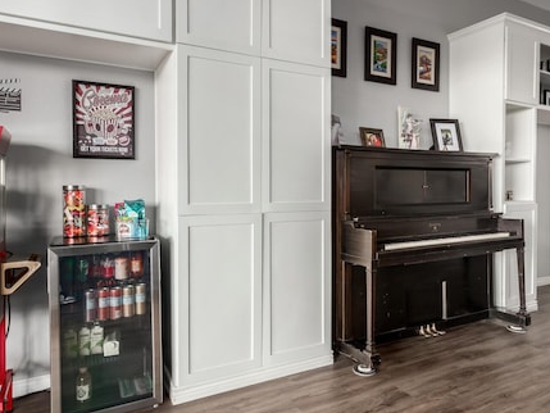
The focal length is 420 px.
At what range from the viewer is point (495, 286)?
3859 millimetres

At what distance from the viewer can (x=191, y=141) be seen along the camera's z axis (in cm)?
230

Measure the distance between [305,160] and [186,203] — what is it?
82 cm

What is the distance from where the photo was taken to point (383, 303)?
3.25 meters

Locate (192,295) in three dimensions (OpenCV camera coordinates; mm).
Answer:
(-459, 494, 2355)

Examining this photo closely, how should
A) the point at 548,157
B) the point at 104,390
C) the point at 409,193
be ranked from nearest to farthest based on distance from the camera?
the point at 104,390, the point at 409,193, the point at 548,157

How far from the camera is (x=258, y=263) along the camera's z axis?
2.54 metres

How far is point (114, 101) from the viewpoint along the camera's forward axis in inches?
100

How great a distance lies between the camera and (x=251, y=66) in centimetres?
246

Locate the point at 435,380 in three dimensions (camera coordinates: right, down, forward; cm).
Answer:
(97, 105, 261)

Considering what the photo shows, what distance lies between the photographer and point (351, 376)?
2.67m

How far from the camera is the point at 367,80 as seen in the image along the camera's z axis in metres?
3.50

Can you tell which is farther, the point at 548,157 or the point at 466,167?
the point at 548,157

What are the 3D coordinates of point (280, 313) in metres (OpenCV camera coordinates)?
(0.03, 0.66, 2.64)

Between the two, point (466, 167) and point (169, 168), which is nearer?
point (169, 168)

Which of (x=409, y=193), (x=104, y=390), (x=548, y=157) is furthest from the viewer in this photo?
(x=548, y=157)

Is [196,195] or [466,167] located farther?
[466,167]

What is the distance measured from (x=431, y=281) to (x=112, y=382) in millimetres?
2477

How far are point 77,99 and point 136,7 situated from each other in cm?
68

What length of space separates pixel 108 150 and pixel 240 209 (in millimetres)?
899

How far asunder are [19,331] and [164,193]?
1120mm

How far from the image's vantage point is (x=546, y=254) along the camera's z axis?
16.6 feet

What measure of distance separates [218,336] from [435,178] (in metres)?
2.05
